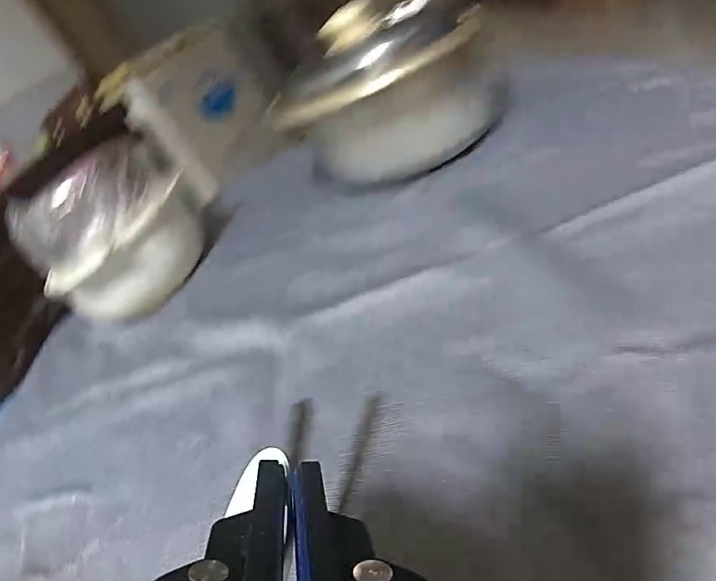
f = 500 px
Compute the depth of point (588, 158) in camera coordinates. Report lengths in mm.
320mm

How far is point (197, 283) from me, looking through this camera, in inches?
18.0in

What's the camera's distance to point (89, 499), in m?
0.278m

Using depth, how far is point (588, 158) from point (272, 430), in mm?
278mm

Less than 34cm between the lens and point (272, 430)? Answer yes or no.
yes

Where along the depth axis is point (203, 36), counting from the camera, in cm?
208.4cm

